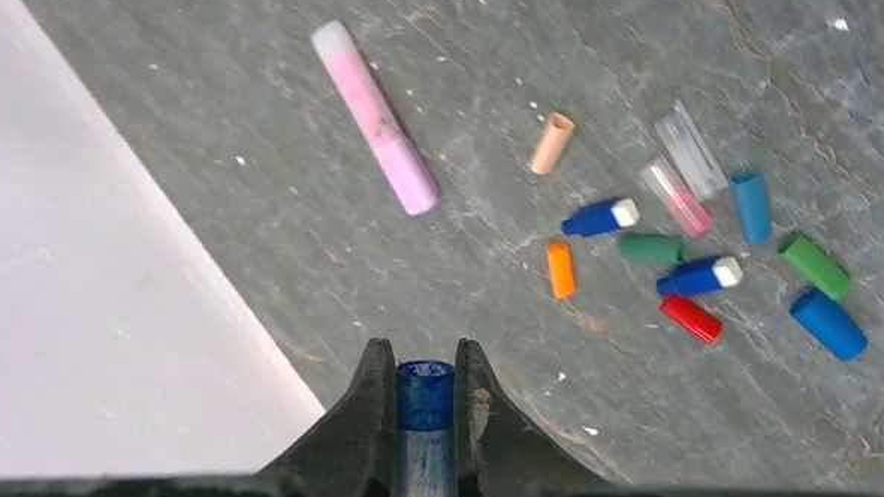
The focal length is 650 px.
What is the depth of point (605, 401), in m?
0.410
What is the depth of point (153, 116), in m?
0.534
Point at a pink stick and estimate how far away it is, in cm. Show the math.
Location: (376, 119)
Endpoints: (323, 26), (427, 210)
Size in pixels = √((427 − 323)² + (210 − 26)²) = 211 px
Actual size ≈ 11.6 cm
Depth = focal length × actual size / size in pixels = 650 × 11.6 / 211 = 35.7 cm
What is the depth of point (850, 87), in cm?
23.5
